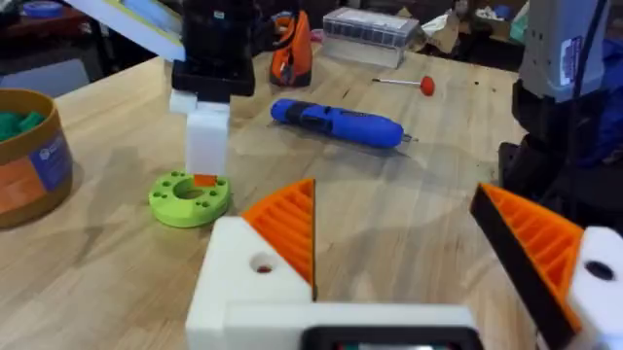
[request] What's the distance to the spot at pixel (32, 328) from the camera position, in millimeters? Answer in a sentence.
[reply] The camera sees the spot at pixel (32, 328) at a depth of 283 millimetres.
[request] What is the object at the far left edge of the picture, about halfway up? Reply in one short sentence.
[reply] It is a round orange-brown tub with green material inside.
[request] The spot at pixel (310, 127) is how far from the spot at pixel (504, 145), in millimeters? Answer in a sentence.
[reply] The vector from the spot at pixel (504, 145) to the spot at pixel (310, 127) has a length of 300 millimetres.
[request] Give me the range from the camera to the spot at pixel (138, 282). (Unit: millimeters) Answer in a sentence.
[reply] In this image, the depth of the spot at pixel (138, 282) is roughly 323 millimetres.
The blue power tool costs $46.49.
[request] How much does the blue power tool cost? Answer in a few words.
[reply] It costs $46.49.
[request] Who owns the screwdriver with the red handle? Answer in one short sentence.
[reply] The photo doesn't show who owns it, so I can't tell.
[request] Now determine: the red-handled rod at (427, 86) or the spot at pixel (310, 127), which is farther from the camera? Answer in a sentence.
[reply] Of the red-handled rod at (427, 86) and the spot at pixel (310, 127), the one farther from the camera is the red-handled rod at (427, 86).
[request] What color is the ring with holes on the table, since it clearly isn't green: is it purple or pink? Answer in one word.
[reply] Green
